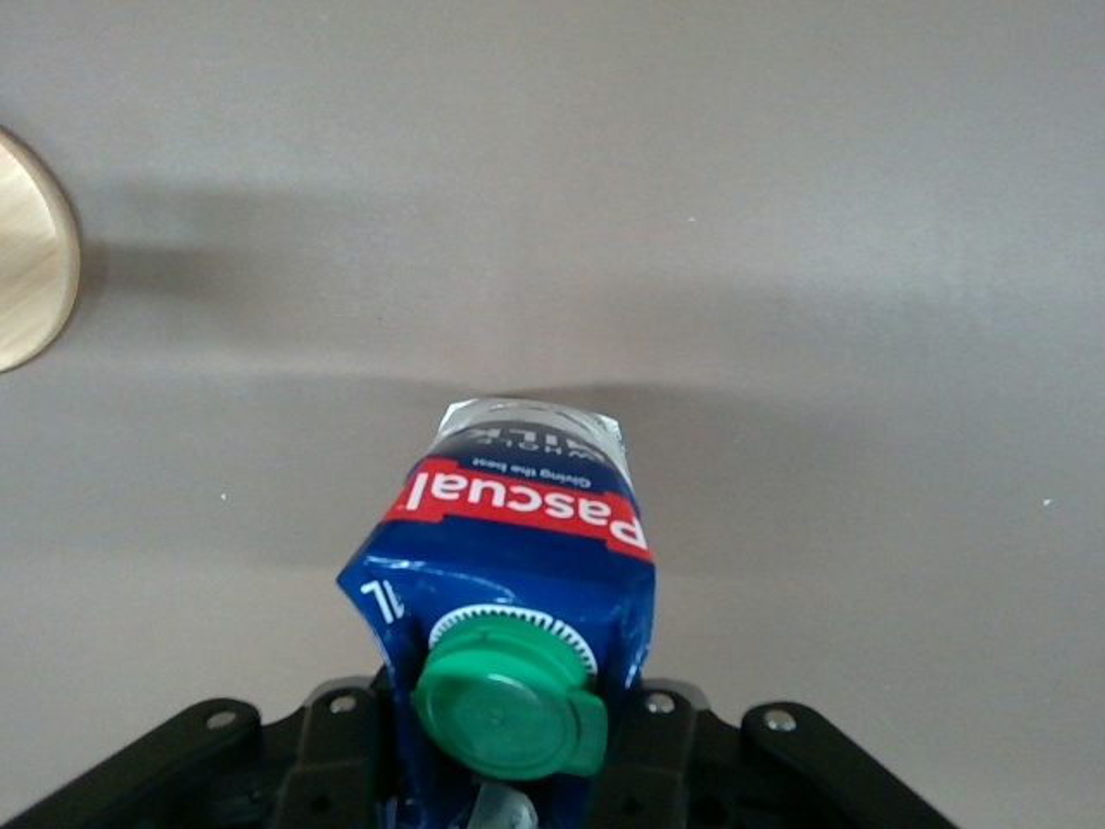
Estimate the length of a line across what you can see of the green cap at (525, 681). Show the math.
Actual size ≈ 3.0 cm
Edges: (488, 774), (547, 630)
Apparent size = √((547 − 488)² + (774 − 630)²) = 156 px
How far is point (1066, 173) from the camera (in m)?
0.333
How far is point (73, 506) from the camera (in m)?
0.344
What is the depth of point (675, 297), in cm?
33.6
